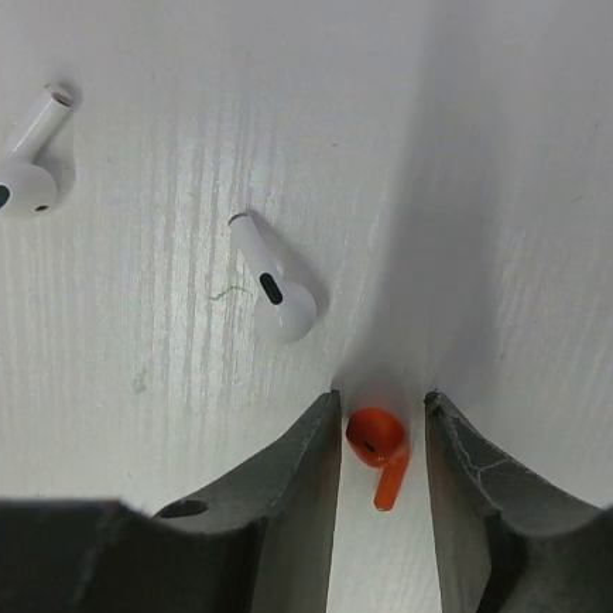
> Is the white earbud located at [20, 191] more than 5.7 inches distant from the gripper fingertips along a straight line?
No
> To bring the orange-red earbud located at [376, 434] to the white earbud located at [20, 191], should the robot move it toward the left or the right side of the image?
left
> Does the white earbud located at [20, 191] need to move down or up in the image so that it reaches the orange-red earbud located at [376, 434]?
down
